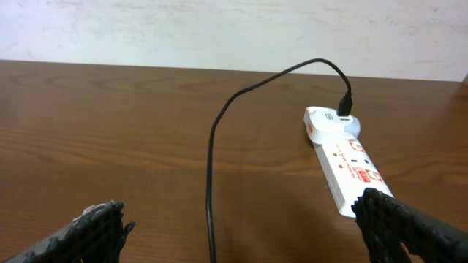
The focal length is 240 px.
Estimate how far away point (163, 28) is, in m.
0.549
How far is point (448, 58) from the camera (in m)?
0.553
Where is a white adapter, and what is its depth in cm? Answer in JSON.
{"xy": [349, 170], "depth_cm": 28.5}
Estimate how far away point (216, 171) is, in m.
0.320
